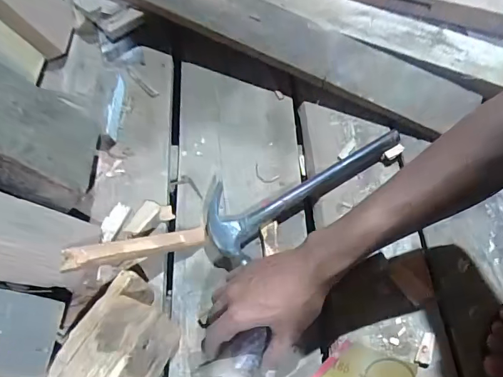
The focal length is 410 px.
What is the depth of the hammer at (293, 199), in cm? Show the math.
Edges: (209, 259), (396, 130)
Actual size parallel to the image plane ≈ 32.6 cm
Apparent size = √((396 − 209)² + (259 − 130)²) = 227 px
Distance from the camera = focal length × actual size / apparent size = 410 × 32.6 / 227 = 58.9 cm
